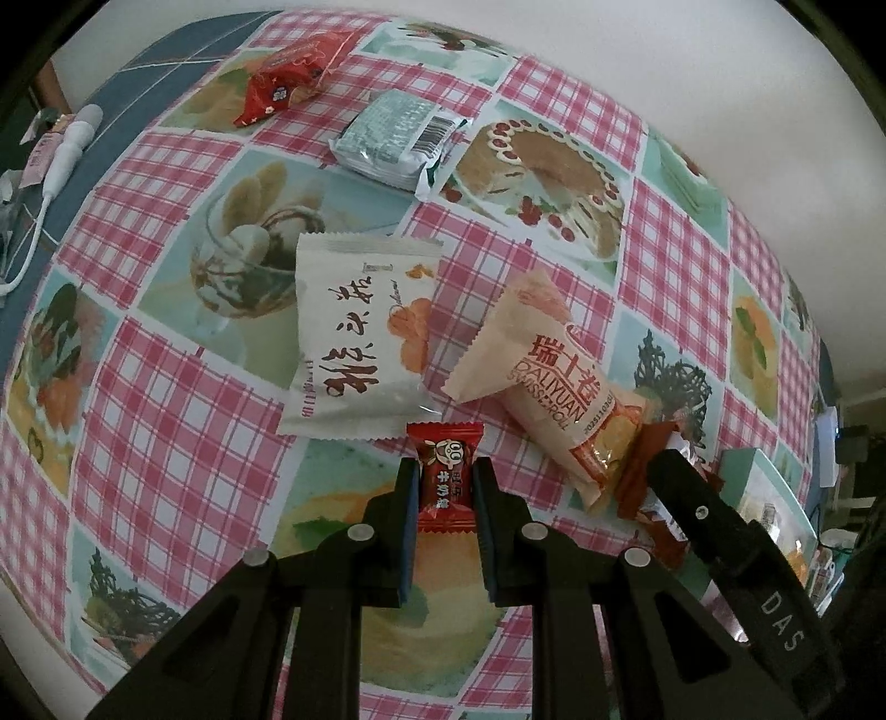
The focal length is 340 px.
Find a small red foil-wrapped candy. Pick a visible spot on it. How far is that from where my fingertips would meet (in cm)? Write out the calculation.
Where the fingertips would meet: at (441, 469), depth ≈ 13.1 cm
Small red foil-wrapped candy: at (444, 446), depth ≈ 11.8 cm
Forward = object depth - fingertip depth = 11.8 - 13.1 = -1.3 cm
Right of the fingertips ≈ 0.1 cm
Down from the fingertips ≈ -1.2 cm
Total distance = sqrt(forward^2 + right^2 + down^2) = sqrt((-1.3)^2 + 0.1^2 + (-1.2)^2) = 1.8 cm
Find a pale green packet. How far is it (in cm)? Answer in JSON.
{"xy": [395, 143], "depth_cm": 13.6}
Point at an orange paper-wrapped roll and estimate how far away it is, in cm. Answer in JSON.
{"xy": [527, 356], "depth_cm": 11.3}
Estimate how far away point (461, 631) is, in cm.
12.7
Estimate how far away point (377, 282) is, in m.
0.129
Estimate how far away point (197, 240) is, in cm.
13.2
